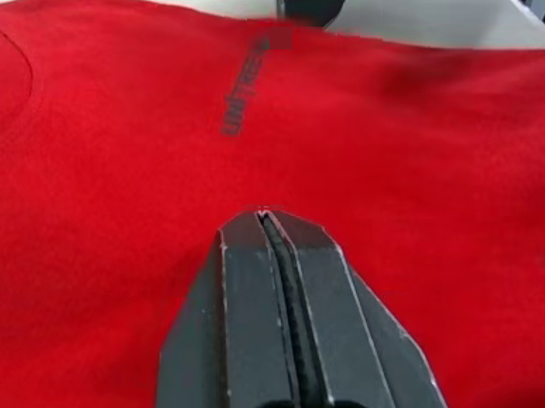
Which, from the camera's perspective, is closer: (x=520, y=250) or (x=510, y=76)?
(x=520, y=250)

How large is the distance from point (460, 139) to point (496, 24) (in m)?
0.135

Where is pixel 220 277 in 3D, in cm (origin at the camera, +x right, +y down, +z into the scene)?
(-0.6, 0.9, 6.9)

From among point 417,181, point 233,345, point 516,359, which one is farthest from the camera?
point 417,181

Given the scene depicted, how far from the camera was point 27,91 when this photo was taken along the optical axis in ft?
0.444

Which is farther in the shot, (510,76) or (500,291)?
(510,76)

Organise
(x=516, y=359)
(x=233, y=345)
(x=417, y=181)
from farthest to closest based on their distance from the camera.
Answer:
(x=417, y=181) → (x=516, y=359) → (x=233, y=345)

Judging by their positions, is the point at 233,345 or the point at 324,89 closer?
the point at 233,345

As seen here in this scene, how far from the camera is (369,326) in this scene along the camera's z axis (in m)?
0.067

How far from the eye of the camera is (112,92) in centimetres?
14.1

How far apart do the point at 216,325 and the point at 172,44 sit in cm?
12.3

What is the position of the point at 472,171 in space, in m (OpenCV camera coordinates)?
(0.045, -0.008, 0.134)

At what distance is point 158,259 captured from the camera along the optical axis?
0.095m

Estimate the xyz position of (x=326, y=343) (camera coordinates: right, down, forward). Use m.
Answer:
(0.006, 0.016, 0.064)

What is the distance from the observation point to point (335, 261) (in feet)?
0.242

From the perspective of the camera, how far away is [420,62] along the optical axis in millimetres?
176

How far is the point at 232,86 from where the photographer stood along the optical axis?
15.3 centimetres

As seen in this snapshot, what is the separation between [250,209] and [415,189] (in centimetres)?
4.0

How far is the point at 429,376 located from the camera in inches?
2.51

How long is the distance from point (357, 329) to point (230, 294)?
0.60 inches

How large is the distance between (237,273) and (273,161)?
2.34 inches

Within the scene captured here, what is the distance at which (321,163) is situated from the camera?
129mm

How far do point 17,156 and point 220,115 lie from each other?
0.166 feet
